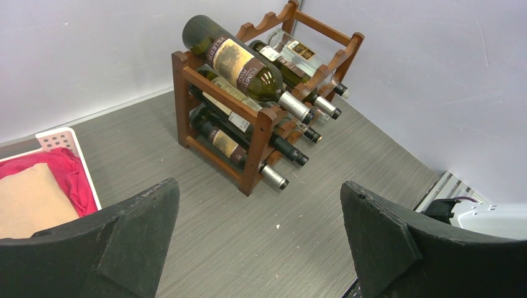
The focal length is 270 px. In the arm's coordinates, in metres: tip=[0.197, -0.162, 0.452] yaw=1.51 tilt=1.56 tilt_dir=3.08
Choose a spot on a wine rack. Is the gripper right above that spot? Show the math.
Wine rack: at (266, 118)
Going straight down, the gripper lands: below the picture
Gap right in the picture ≈ 0.041 m
Gap up in the picture ≈ 0.239 m
Picture right, in the arm's axes = (cos(yaw), sin(yaw)) = (cos(1.51), sin(1.51)) = (0.061, 0.998)
Picture up, in the arm's axes = (-sin(yaw), cos(yaw)) = (-0.998, 0.061)
Move = gap right · picture right + gap up · picture up = 0.041 · (0.061, 0.998) + 0.239 · (-0.998, 0.061) = (-0.236, 0.055) m
New position = tip + move = (0.197, -0.162) + (-0.236, 0.055) = (-0.039, -0.107) m
Distance to move = √((-0.236)² + 0.055²) = 0.242 m
Lined up (within 0.02 m)? 0.242 ≥ 0.02, so no
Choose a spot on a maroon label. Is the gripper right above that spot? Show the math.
Maroon label: at (253, 65)
Going straight down, the gripper lands: below the picture
Gap right in the picture ≈ 0.011 m
Gap up in the picture ≈ 0.327 m
Picture right, in the arm's axes = (cos(yaw), sin(yaw)) = (cos(1.51), sin(1.51)) = (0.061, 0.998)
Picture up, in the arm's axes = (-sin(yaw), cos(yaw)) = (-0.998, 0.061)
Move = gap right · picture right + gap up · picture up = 0.011 · (0.061, 0.998) + 0.327 · (-0.998, 0.061) = (-0.326, 0.031) m
New position = tip + move = (0.197, -0.162) + (-0.326, 0.031) = (-0.129, -0.131) m
Distance to move = √((-0.326)² + 0.031²) = 0.327 m
Lined up (within 0.02 m)? 0.327 ≥ 0.02, so no
